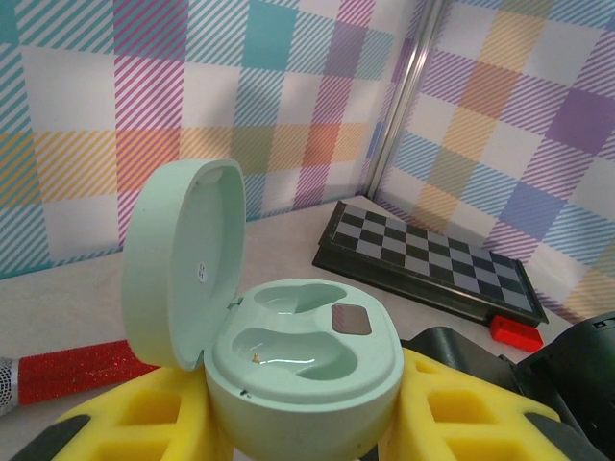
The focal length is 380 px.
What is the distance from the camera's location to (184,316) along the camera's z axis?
0.235 feet

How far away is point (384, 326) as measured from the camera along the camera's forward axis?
0.08m

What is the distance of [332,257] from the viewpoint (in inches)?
23.44

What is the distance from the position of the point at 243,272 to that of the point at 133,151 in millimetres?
223

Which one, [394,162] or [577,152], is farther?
[394,162]

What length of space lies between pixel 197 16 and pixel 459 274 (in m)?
0.53

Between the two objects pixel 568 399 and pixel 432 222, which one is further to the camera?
pixel 432 222

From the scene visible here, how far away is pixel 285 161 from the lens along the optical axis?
2.320 feet

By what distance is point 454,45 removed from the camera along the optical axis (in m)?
0.75

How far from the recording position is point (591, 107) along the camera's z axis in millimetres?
621

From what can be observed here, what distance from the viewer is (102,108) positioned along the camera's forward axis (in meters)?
0.44

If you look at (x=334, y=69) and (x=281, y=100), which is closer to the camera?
(x=281, y=100)

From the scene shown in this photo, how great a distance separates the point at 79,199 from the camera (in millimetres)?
477

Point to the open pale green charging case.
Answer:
(307, 346)

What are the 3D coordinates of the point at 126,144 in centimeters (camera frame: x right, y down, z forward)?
(-22.7, -11.3, 48.4)

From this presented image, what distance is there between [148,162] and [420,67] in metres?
0.59

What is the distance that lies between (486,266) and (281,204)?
0.40 m

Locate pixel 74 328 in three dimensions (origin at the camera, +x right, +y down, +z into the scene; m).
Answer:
(-0.246, 0.105, 0.404)
